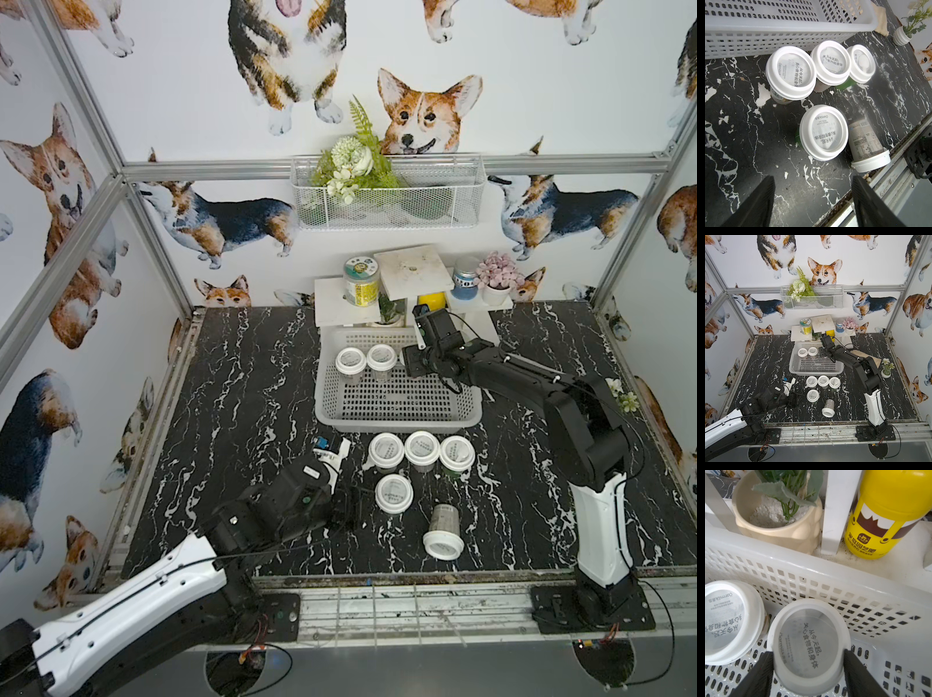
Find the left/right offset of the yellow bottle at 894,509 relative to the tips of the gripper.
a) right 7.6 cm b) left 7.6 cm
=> a)
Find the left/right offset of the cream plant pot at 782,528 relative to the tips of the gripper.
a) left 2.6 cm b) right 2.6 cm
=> a)
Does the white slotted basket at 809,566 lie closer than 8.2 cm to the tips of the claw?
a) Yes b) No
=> a)
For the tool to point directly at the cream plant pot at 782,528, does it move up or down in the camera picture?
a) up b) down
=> a)
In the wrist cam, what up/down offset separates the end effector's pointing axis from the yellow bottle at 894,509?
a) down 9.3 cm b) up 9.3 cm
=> b)
